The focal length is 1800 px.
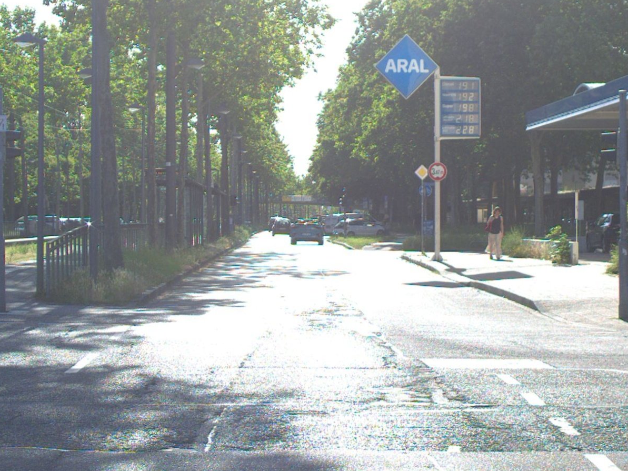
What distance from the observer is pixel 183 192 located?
54.4m

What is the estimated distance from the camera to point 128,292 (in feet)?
102

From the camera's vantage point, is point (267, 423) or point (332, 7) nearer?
point (267, 423)

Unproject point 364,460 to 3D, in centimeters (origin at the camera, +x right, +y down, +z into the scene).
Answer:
(30, 134, 1085)

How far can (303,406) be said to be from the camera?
44.9 feet

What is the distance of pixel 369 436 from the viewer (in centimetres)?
1191

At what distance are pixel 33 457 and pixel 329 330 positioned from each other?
1268 cm

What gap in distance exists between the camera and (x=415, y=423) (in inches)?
492

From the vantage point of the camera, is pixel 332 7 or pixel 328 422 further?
pixel 332 7

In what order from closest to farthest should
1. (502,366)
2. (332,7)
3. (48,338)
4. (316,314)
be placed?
(502,366)
(48,338)
(316,314)
(332,7)

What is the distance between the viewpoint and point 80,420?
1270 cm

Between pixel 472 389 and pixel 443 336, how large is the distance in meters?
7.65

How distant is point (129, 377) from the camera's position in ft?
52.5

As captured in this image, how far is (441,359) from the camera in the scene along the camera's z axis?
61.4ft

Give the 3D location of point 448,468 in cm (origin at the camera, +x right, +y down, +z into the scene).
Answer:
(78, 134, 1046)

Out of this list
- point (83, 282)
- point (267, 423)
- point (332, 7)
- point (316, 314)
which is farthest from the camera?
point (332, 7)

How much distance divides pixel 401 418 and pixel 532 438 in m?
1.41

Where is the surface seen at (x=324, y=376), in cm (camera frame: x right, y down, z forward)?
(9, 127, 1636)

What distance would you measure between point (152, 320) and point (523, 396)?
1084 cm

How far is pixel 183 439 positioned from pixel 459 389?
404cm

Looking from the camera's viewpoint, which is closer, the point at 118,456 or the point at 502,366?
the point at 118,456

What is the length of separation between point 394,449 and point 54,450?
2.10 meters

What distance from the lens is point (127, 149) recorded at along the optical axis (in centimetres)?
3587
